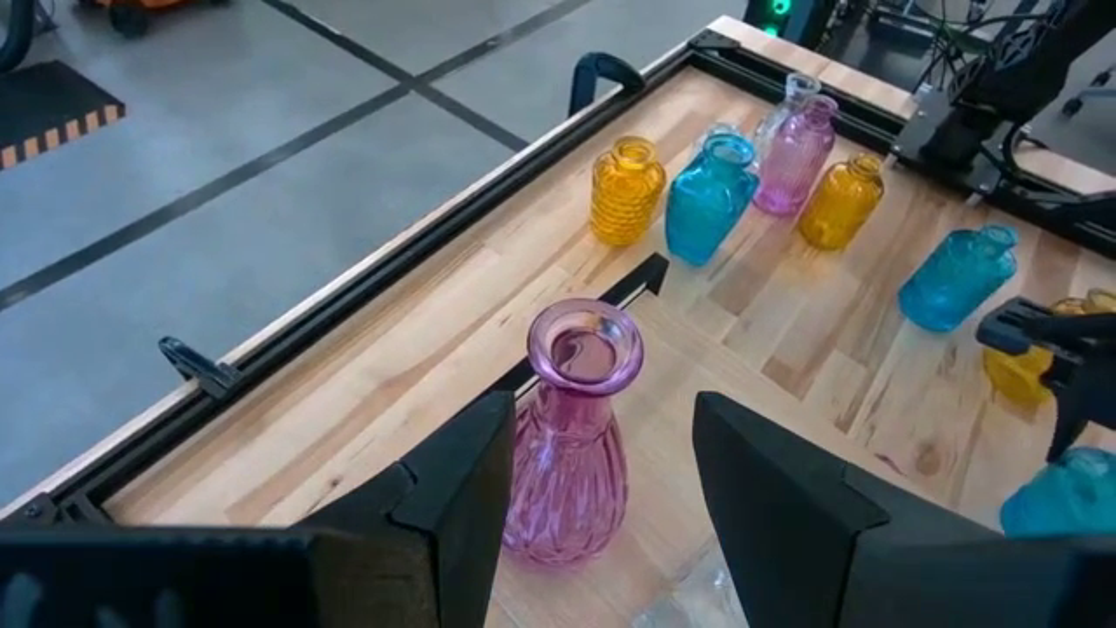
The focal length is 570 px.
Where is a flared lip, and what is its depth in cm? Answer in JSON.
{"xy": [618, 377], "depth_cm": 16.6}
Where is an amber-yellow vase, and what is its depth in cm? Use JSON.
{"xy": [630, 175], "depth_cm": 53.5}
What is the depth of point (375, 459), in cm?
43.9
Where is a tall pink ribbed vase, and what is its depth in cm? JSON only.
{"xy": [799, 149], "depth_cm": 59.6}
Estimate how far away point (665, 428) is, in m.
0.313
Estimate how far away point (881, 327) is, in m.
0.564
